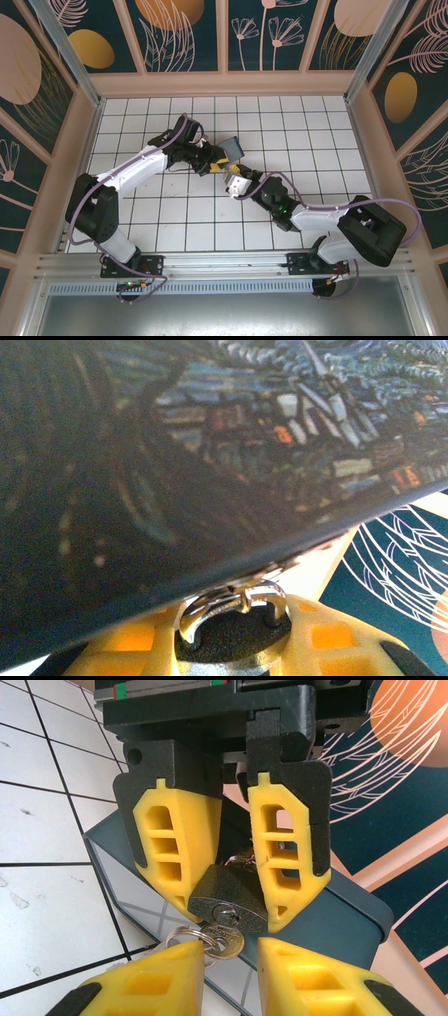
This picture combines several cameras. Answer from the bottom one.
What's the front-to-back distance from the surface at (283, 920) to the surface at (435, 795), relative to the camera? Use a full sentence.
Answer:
How much farther the surface at (435, 795) is than the surface at (283, 920) from the camera: 36.7 centimeters.
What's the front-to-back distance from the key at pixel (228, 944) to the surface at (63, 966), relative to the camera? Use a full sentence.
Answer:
How much farther the surface at (63, 966) is than the key at pixel (228, 944) from the camera: 9.4 centimeters.
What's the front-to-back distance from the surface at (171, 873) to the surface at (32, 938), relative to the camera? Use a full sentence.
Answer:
How much farther the surface at (32, 938) is than the surface at (171, 873) from the camera: 8.8 centimeters.
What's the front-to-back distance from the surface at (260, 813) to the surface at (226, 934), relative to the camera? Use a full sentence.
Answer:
How much farther the surface at (226, 934) is than the surface at (260, 813) from the camera: 2.1 centimeters.
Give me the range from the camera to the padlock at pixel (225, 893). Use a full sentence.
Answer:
Along the camera's viewing axis, the padlock at pixel (225, 893) is 10.8 centimeters out.
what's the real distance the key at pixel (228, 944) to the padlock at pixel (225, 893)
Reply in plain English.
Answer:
Straight-line distance, the key at pixel (228, 944) to the padlock at pixel (225, 893): 2.1 centimeters.
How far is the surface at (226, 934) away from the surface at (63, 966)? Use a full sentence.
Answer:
A straight line from the surface at (226, 934) to the surface at (63, 966) would be 16.3 centimeters long.
